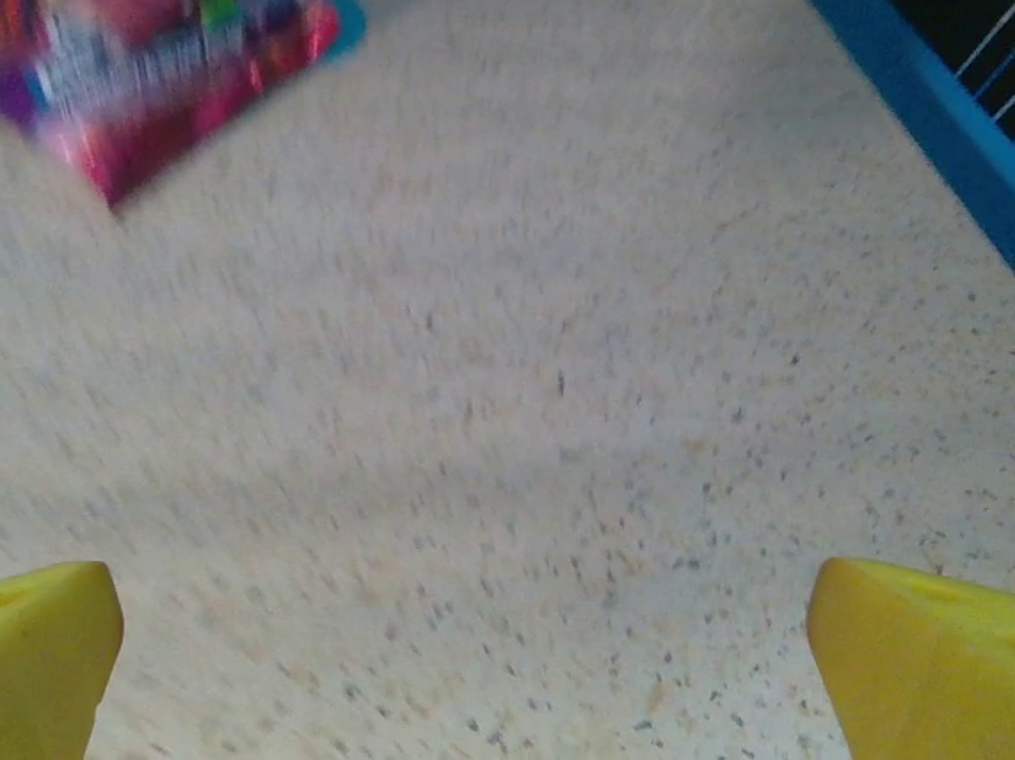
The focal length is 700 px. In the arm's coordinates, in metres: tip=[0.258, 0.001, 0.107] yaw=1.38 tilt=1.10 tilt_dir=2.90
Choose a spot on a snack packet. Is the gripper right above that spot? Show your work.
Snack packet: at (112, 31)
Going straight down, the gripper lands at: (421, 710)
Error right in the picture ≈ -0.117 m
Error up in the picture ≈ 0.205 m
Picture right, in the arm's axes = (cos(yaw), sin(yaw)) = (cos(1.38), sin(1.38)) = (0.190, 0.982)
Picture up, in the arm's axes = (-sin(yaw), cos(yaw)) = (-0.982, 0.190)
Move = error right × picture right + error up × picture up = -0.117 × (0.190, 0.982) + 0.205 × (-0.982, 0.190) = (-0.224, -0.076) m
Goal = tip + move = (0.258, 0.001) + (-0.224, -0.076) = (0.034, -0.075) m
Length of the move = √((-0.224)² + (-0.076)²) = 0.237 m
Lined up (within 0.02 m)? 0.237 ≥ 0.02, so no
